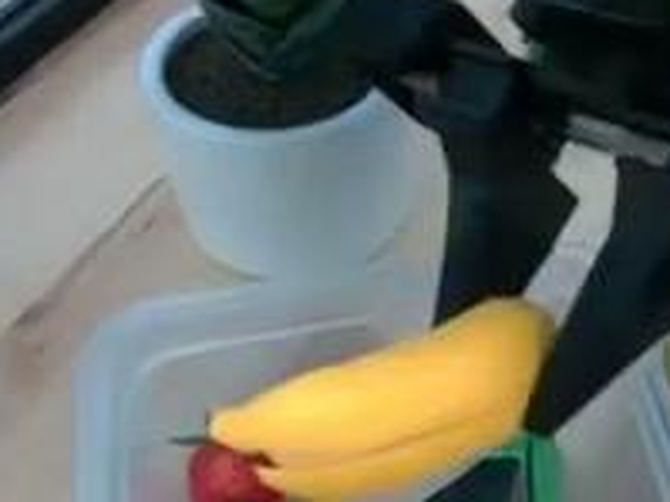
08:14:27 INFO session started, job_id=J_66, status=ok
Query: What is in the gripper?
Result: a yellow banana
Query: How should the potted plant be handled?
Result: Keep it upright and hold it by the pot so the soil doesn't spill.
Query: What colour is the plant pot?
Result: white, slightly bluish
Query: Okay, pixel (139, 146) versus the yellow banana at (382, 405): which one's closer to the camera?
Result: yellow banana at (382, 405)
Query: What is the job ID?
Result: The job ID is J_66.
